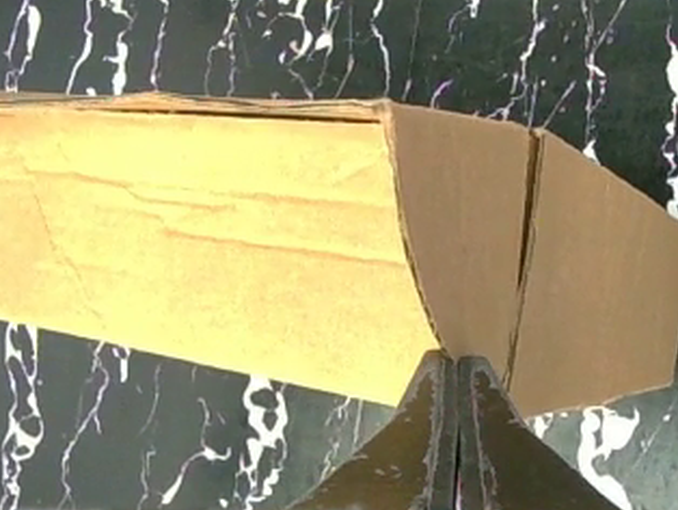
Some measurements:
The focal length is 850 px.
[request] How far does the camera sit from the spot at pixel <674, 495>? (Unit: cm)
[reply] 33.0
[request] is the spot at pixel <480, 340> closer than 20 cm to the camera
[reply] Yes.
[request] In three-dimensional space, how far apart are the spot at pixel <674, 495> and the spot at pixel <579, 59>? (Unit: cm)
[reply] 19.0
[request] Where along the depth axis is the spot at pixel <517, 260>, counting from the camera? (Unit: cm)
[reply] 16.2
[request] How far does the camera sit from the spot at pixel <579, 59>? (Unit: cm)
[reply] 36.0
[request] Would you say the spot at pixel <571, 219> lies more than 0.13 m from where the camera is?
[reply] Yes.
